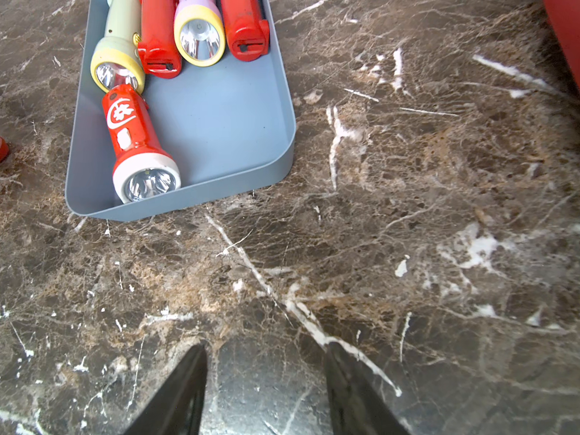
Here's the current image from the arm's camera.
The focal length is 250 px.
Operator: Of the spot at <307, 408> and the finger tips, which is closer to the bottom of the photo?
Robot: The spot at <307, 408>
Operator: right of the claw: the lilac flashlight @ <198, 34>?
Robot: Nope
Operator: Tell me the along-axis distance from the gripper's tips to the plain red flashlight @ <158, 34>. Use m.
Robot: 0.212 m
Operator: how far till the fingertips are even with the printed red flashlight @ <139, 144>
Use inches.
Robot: 5.3 in
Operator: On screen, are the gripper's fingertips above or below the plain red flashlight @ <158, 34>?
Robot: Below
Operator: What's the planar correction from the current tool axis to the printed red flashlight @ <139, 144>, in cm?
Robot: Left 10.0 cm, up 4.9 cm
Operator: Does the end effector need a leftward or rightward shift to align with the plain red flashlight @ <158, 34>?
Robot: Left
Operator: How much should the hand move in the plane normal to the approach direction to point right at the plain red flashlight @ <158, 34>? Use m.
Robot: Left 0.101 m, up 0.128 m
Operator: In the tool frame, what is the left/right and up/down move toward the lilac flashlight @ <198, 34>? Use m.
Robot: Left 0.062 m, up 0.127 m
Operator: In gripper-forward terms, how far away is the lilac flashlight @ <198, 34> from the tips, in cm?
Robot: 20.5 cm
